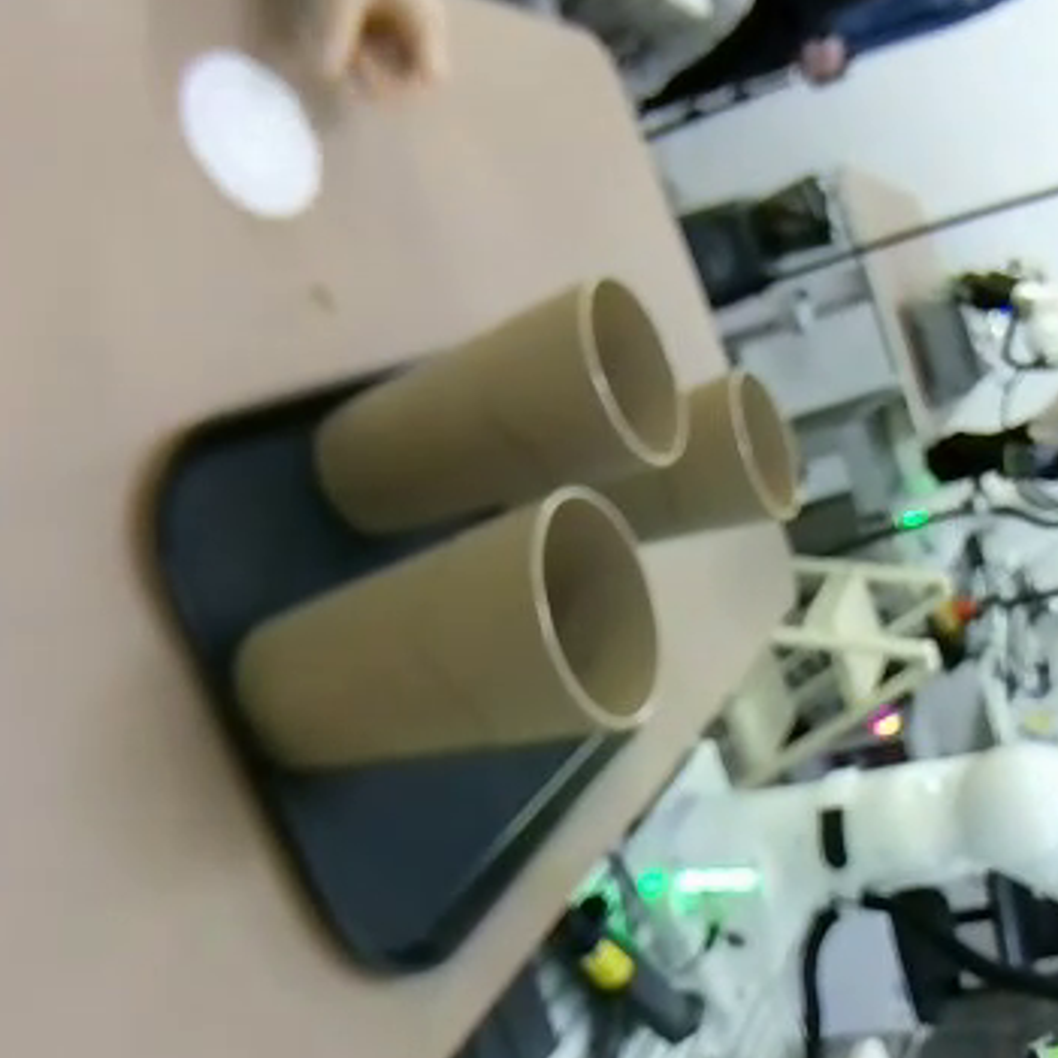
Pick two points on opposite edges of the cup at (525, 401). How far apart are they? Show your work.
True size ≈ 16.8 cm
Opposite edges: (316, 460), (668, 362)
Apparent size = √((668 − 316)² + (460 − 362)²) = 365 px
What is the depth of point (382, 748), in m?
0.41
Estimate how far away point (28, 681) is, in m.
0.34
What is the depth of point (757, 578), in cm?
98.8
